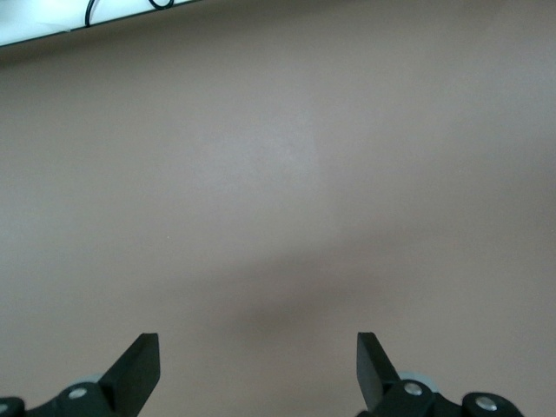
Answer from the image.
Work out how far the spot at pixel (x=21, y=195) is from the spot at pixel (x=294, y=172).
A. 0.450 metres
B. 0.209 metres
A
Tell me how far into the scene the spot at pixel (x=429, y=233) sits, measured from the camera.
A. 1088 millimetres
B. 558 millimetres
B
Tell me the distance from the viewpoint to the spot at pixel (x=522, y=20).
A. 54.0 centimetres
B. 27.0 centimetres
A
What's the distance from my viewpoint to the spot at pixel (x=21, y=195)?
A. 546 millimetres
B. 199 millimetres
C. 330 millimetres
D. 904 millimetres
A
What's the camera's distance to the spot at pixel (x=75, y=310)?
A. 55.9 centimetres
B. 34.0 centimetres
A
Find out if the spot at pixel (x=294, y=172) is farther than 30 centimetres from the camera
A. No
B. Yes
B
